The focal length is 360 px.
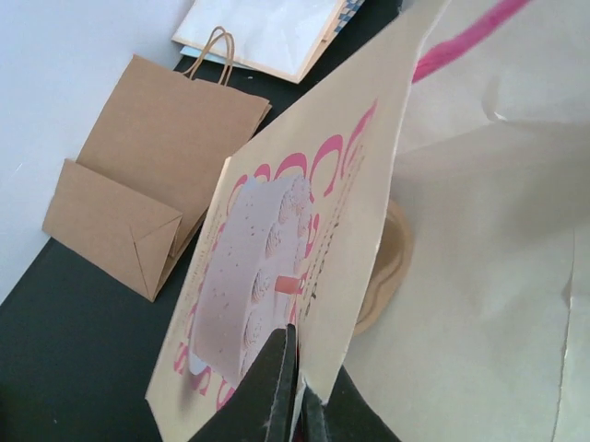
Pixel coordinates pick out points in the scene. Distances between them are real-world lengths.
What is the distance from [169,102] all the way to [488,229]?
470 mm

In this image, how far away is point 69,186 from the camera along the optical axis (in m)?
0.527

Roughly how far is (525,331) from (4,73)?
1.975ft

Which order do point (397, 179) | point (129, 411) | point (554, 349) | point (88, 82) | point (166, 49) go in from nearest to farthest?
point (554, 349)
point (397, 179)
point (129, 411)
point (88, 82)
point (166, 49)

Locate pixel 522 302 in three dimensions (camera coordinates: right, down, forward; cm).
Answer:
(13.2, 4.7, 21.0)

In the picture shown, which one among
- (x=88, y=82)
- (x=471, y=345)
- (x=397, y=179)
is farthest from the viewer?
(x=88, y=82)

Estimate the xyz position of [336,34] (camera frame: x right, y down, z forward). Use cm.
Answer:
(5.6, -26.7, 51.0)

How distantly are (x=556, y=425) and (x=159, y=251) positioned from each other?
0.401m

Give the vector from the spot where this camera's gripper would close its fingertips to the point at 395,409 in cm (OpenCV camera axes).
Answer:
(6.2, 8.4, 13.0)

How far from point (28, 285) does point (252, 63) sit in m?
0.457

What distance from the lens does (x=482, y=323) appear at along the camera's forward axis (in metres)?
0.216

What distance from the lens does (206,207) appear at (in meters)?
0.468

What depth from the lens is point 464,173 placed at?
25.7 cm

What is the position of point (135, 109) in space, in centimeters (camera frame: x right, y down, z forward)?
(-24.3, -17.3, 54.5)

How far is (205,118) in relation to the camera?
512 mm

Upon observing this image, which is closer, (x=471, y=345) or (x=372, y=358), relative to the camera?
(x=471, y=345)

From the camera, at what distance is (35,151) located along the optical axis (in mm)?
504

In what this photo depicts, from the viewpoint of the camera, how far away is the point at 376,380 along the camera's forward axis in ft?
0.778

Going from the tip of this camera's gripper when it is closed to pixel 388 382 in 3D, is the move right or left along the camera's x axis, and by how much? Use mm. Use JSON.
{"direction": "right", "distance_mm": 59}

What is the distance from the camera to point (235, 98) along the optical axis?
1.680 feet

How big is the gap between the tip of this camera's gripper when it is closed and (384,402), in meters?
0.167

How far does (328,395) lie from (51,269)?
58.1cm

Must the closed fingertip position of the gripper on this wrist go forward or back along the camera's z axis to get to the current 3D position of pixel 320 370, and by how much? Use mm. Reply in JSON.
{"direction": "back", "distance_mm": 27}

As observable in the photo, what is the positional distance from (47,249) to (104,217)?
0.133 meters

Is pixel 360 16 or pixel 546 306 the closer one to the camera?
pixel 546 306

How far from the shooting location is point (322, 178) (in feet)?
0.383

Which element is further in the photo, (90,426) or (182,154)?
(182,154)
